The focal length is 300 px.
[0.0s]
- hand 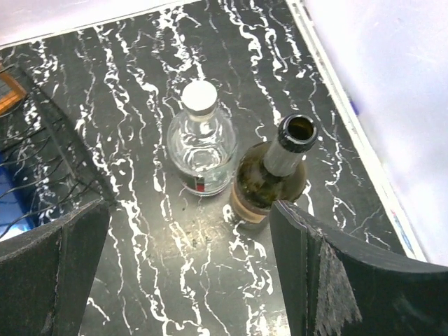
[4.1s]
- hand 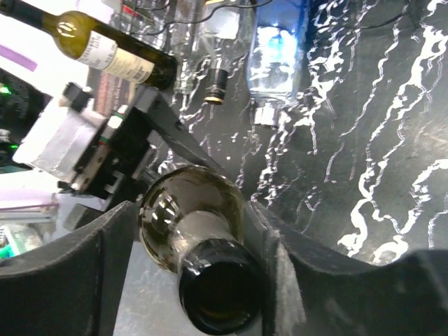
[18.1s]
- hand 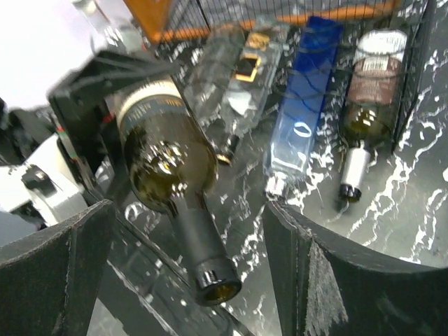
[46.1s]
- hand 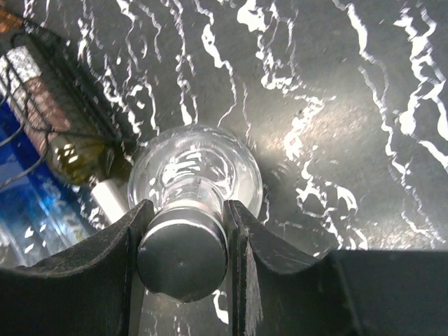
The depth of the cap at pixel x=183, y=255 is 0.11 metres.
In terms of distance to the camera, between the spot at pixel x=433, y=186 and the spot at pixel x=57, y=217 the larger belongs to the spot at pixel x=57, y=217.
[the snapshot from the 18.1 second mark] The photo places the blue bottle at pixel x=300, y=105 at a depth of 0.45 metres.
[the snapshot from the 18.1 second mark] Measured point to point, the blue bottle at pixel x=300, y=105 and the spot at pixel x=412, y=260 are 0.26 metres apart.
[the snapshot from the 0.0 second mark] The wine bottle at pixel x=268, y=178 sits 0.29 metres from the camera.
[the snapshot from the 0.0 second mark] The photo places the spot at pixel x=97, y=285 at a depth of 0.45 metres.
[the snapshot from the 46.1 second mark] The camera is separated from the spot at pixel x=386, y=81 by 0.30 metres.
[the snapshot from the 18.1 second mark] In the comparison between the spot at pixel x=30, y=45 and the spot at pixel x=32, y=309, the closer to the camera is the spot at pixel x=32, y=309.
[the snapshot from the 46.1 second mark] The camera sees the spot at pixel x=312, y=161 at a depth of 0.32 metres.
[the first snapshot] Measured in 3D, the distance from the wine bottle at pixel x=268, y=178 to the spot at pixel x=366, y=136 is 0.37 metres.
